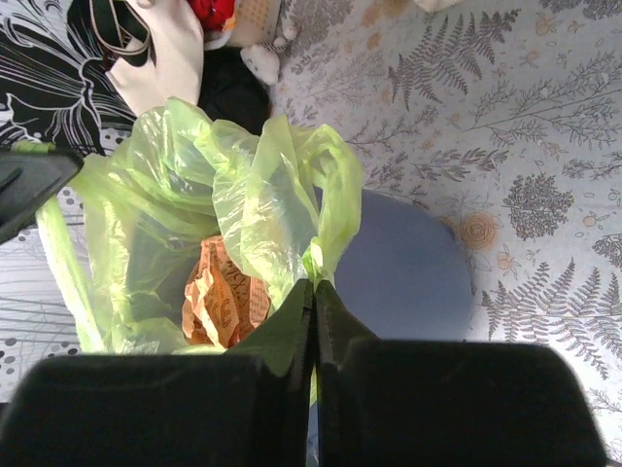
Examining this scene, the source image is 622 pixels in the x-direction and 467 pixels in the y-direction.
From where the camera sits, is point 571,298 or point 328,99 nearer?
point 571,298

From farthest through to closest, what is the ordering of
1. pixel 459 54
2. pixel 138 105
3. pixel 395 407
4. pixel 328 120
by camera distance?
1. pixel 138 105
2. pixel 328 120
3. pixel 459 54
4. pixel 395 407

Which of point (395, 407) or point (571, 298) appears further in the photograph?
point (571, 298)

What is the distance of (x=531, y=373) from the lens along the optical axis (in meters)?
0.033

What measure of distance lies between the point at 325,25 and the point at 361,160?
0.753 ft

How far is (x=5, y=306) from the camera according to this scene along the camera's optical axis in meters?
0.680

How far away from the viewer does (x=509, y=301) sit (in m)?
0.368

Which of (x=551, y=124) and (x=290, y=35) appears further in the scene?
(x=290, y=35)

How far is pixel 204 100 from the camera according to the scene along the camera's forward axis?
26.02 inches

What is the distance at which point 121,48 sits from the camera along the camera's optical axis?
68.2 centimetres

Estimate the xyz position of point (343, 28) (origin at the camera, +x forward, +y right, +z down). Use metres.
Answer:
(0.542, 0.045, -0.304)

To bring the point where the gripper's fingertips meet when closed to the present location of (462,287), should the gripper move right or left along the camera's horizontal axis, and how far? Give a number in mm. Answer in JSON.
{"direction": "right", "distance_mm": 143}

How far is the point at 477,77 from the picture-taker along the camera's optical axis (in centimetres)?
40.0

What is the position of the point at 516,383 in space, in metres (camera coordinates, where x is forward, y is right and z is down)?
(0.032, 0.018, 0.013)

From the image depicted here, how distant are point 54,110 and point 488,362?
0.880 meters

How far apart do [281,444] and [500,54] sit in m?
0.442

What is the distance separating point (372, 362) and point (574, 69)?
0.416 metres

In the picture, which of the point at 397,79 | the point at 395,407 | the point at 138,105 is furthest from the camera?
the point at 138,105

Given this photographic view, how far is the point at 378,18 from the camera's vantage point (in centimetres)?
49.9

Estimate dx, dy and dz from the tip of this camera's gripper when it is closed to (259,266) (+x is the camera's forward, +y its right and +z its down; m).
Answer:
(0.037, -0.026, -0.005)

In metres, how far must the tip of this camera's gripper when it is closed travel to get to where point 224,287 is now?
0.122

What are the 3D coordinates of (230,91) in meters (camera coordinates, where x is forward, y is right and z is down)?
(0.640, -0.139, -0.250)

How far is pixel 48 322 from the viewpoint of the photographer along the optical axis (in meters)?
0.730

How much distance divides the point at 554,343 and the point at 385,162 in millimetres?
270

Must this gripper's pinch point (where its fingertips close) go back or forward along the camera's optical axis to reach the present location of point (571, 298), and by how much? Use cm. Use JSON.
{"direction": "forward", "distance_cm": 18.1}

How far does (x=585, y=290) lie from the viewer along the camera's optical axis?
32.4cm

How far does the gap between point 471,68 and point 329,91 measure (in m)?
0.214
